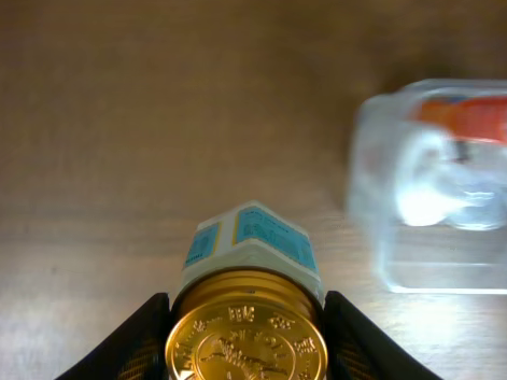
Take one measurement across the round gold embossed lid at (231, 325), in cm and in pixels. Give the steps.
Real size ≈ 3.0 cm
Endpoints: (177, 325), (313, 325)
Size in the image = 313 - 177 = 136 px
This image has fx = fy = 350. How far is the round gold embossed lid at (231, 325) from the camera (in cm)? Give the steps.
Depth = focal length × real size / size in the image = 350 × 3.0 / 136 = 7.7 cm
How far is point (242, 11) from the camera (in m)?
0.275
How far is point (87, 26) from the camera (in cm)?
27.4
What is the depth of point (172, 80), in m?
0.286
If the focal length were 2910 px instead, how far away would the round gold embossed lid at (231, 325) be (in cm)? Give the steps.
Depth = focal length × real size / size in the image = 2910 × 3.0 / 136 = 64.2 cm
